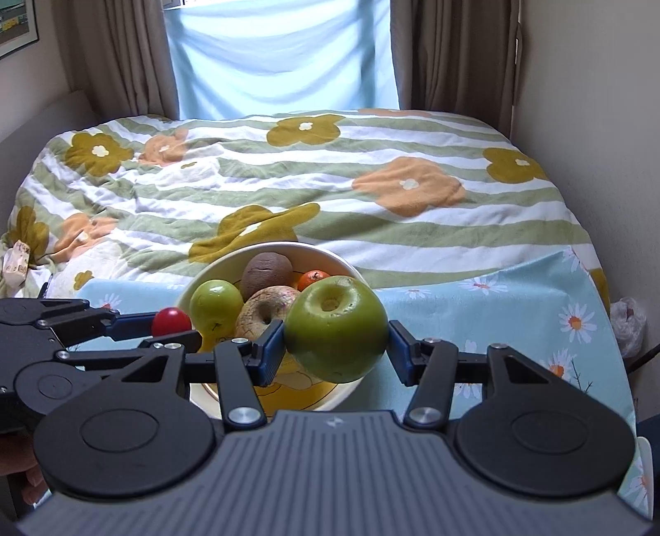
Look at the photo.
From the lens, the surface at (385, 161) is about 85.0 centimeters away.
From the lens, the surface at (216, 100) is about 137.3 centimeters away.
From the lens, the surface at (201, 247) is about 65.4 centimeters away.
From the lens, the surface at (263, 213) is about 71.8 centimeters away.
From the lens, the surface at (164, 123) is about 122.9 centimeters away.
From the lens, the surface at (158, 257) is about 63.2 centimeters away.
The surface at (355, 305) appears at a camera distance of 12.0 centimeters.
